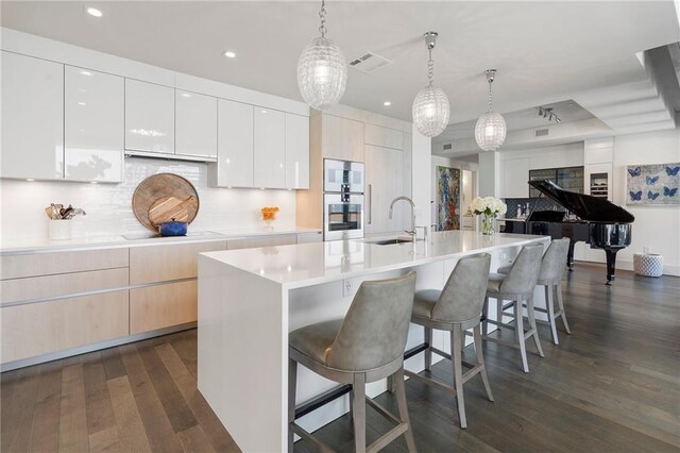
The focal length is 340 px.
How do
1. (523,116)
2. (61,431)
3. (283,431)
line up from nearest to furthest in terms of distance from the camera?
(283,431) < (61,431) < (523,116)

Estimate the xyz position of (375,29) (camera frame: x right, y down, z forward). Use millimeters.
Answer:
(283, -1566, 2711)

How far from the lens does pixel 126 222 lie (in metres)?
3.55

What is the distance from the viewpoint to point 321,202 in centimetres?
455

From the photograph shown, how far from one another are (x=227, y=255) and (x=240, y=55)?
2118mm

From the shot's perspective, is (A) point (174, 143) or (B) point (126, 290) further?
(A) point (174, 143)

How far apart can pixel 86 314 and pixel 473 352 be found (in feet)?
10.6

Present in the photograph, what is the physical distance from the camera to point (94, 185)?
3350 mm

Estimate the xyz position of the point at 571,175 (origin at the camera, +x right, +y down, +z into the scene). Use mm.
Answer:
(4999, -1092, 7383)

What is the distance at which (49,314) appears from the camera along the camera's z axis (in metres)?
2.66

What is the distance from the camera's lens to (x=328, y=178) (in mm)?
4586

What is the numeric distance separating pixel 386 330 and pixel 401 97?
12.0 ft

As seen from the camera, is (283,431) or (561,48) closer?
(283,431)

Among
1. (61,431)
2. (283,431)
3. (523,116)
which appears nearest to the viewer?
(283,431)

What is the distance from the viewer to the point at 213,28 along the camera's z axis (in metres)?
2.71

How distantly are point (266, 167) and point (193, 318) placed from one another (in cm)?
194

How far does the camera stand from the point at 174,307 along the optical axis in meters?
3.27

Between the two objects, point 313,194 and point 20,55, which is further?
point 313,194

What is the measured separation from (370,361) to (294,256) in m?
0.83

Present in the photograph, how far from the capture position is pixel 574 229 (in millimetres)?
5328

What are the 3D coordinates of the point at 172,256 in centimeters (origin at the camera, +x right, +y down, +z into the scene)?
(-159, 29, 325)

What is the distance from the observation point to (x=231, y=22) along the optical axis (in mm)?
2623

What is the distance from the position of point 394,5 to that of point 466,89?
2.06 m
